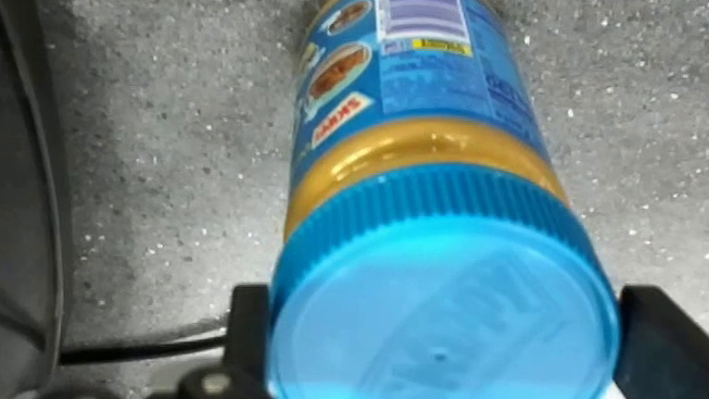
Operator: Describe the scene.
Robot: A jar with a blue lid and a blue label is seen close up, with its lid toward the camera. Behind it is a speckled grey surface. Dark gripper parts are at the lower edge, and a black object and a cable are on the left.
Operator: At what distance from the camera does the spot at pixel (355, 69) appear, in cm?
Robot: That's 21.7 cm.
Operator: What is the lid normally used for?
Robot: It closes the jar and keeps the contents fresh.
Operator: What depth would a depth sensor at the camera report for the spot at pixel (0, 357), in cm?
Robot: Approximately 26.0 cm.
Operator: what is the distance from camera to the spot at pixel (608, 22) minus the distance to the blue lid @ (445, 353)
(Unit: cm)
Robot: It's 12.5 cm deeper.
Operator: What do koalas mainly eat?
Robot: Eucalyptus leaves
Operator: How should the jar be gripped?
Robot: Grip it firmly around its sides and keep it steady so it doesn't slip.
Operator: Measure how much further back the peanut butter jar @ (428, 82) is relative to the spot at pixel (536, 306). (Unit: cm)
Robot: 4.8 cm.
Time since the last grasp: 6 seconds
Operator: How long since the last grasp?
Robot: It has been 6 seconds since the last grasp.
